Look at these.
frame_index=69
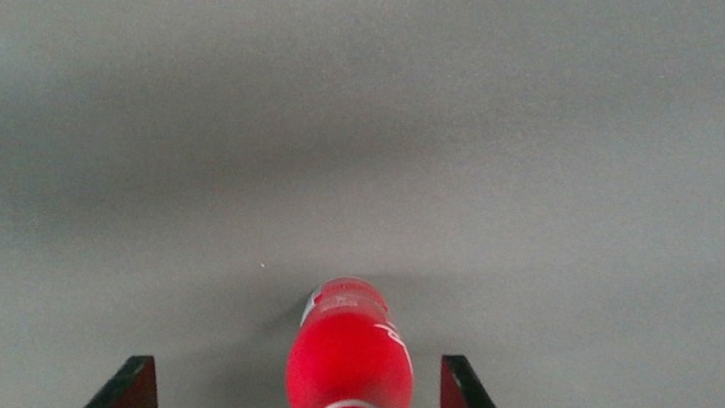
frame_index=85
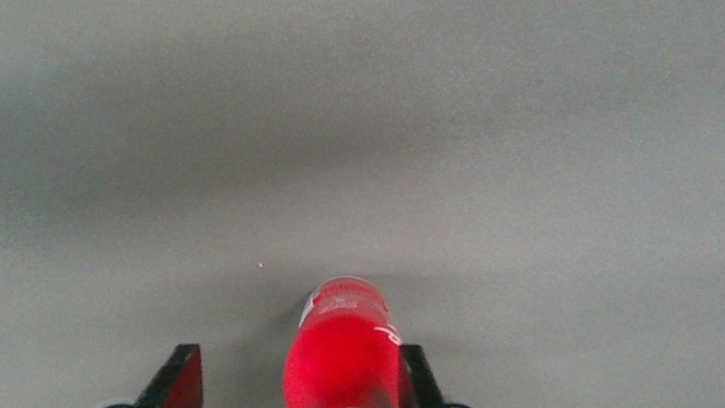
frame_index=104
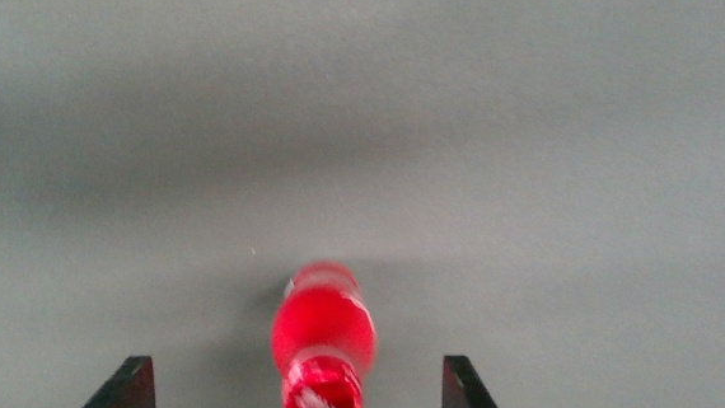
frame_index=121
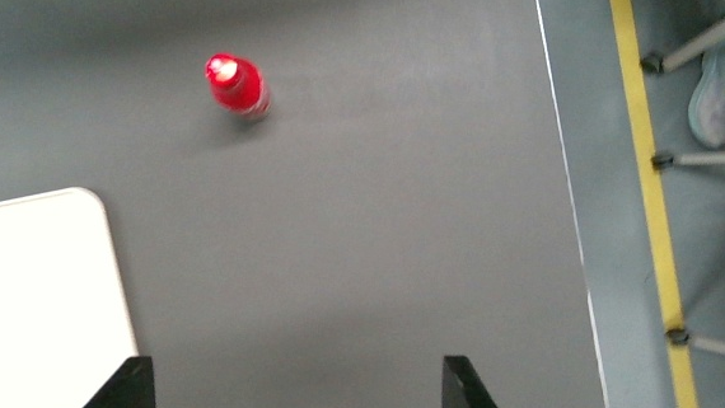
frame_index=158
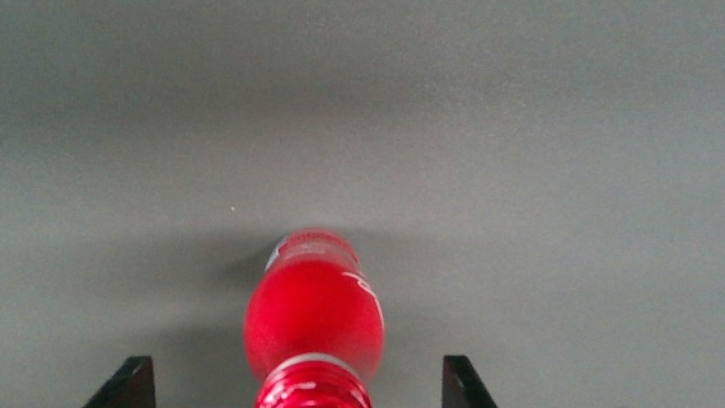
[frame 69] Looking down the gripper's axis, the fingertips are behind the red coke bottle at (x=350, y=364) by 16mm.
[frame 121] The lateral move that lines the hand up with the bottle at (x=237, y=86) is 67mm to the left.
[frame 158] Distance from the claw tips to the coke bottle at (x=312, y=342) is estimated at 15mm.
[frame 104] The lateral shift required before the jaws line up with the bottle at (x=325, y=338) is 10mm to the right.
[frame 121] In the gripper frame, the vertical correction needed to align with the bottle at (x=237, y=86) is 113mm up.
